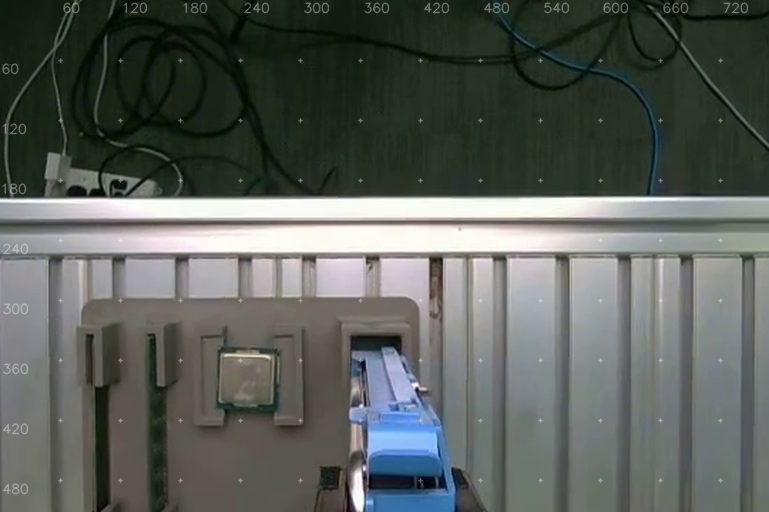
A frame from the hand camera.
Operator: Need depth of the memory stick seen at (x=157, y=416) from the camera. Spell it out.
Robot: thirteen inches
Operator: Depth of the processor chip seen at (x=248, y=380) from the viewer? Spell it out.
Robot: thirteen inches
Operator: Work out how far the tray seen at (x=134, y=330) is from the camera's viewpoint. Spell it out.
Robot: fourteen inches
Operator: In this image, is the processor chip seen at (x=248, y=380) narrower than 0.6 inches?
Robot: no
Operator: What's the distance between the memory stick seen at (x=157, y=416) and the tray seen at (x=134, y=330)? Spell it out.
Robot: two inches
